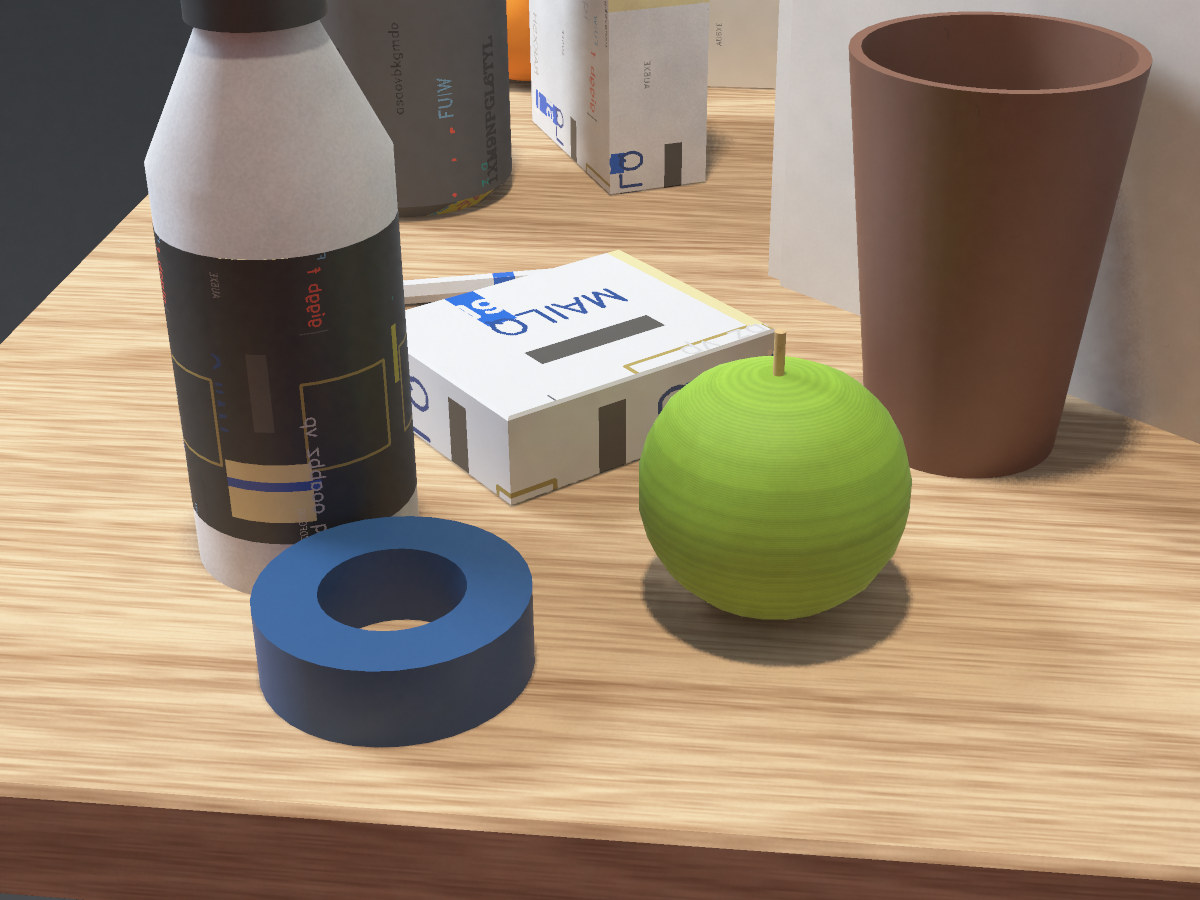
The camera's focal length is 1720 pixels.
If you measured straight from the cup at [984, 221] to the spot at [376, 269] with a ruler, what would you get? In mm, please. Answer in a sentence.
That's roughly 143 mm.
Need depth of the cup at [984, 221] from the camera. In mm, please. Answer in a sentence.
It's about 405 mm away.
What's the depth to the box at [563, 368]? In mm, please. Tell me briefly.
About 447 mm.
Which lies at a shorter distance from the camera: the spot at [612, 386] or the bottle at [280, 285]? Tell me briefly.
the bottle at [280, 285]
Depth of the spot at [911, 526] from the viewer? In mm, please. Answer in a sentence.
The spot at [911, 526] sits about 426 mm away.
